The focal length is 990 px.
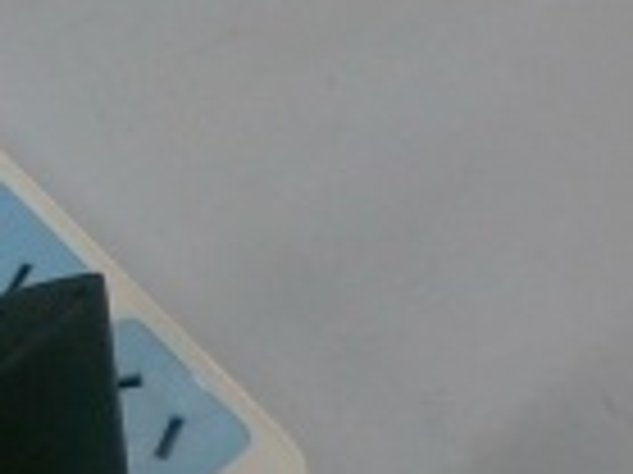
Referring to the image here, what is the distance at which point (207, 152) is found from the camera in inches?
9.87

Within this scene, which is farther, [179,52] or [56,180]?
[179,52]

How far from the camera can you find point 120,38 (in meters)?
0.271

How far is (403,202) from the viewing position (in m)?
0.246

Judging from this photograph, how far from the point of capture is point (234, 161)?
9.84 inches

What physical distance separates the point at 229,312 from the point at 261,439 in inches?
2.05

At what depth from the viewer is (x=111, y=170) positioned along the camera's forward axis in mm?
245

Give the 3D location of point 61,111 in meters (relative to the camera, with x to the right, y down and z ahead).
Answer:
(-0.060, -0.030, 0.254)

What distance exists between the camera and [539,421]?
0.701 ft

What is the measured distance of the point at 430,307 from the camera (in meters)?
0.229

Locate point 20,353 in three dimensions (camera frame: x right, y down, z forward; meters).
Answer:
(-0.021, 0.009, 0.078)

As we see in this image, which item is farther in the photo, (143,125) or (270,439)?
(143,125)

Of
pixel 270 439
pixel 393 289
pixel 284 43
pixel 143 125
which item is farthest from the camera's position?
pixel 284 43

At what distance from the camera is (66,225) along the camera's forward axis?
0.657ft

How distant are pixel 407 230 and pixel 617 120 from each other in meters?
0.075

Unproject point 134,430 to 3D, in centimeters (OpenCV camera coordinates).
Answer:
(-3.0, 3.3, 17.6)

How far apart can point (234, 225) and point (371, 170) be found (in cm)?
3.8

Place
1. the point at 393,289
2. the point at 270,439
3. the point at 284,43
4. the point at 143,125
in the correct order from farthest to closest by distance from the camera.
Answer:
the point at 284,43, the point at 143,125, the point at 393,289, the point at 270,439

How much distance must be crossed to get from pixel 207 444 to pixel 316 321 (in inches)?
2.19

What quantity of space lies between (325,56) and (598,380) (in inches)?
4.54

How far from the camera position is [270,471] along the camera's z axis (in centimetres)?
17.3

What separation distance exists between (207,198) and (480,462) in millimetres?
90

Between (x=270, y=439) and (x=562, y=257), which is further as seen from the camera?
(x=562, y=257)
